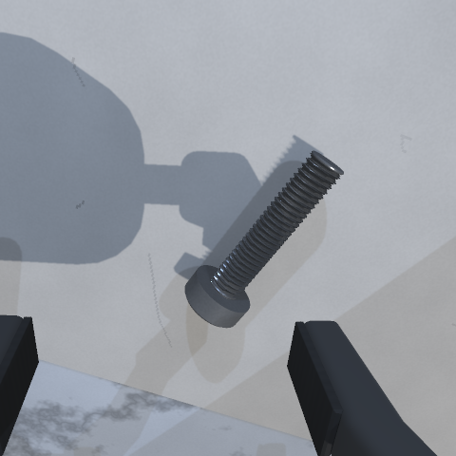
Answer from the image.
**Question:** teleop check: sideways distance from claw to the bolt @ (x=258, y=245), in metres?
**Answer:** Close to 0.025 metres right.

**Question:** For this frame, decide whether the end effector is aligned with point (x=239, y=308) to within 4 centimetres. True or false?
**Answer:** True

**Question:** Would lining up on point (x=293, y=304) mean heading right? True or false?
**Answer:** True

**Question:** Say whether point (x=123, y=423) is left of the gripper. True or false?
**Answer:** True

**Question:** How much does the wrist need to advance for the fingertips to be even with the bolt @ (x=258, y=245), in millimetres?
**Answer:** Around 27 millimetres forward.

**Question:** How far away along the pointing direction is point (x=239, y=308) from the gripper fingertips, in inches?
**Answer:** 1.0 inches forward.

